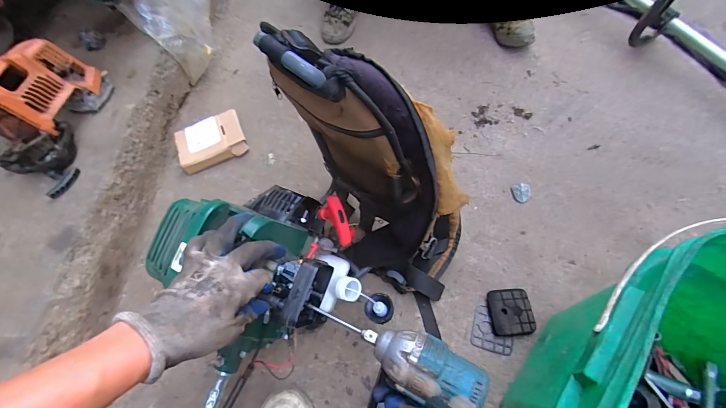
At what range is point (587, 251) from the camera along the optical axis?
27.59 inches

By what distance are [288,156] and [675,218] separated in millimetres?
842

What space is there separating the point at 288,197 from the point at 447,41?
77.5 cm

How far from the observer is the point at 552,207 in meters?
0.756

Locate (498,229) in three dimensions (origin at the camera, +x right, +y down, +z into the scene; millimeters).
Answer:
(283, 54, 729)

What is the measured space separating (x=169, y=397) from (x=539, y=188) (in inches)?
33.00

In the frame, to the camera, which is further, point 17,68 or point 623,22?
point 623,22

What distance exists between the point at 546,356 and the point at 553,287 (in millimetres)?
194

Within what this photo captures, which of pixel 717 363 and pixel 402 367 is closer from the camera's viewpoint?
pixel 402 367

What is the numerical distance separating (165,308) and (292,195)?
0.238 m

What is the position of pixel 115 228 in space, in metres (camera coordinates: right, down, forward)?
(-0.490, 0.049, 0.692)

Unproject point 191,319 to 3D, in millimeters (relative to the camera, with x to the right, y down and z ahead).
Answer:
(-158, 106, 321)

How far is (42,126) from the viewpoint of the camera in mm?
689

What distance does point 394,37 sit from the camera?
1025 mm

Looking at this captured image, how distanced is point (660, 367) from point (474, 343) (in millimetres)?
262

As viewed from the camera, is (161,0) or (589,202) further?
(161,0)

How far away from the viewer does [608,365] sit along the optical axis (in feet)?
1.124

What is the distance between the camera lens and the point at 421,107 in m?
0.398

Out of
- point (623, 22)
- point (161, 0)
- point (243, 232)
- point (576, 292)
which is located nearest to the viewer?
point (243, 232)

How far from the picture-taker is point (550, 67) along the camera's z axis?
3.144 ft

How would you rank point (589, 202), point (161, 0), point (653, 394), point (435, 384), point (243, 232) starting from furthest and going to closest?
point (161, 0) → point (589, 202) → point (653, 394) → point (243, 232) → point (435, 384)

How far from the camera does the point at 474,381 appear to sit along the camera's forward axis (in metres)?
0.358

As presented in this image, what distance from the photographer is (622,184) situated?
767 mm
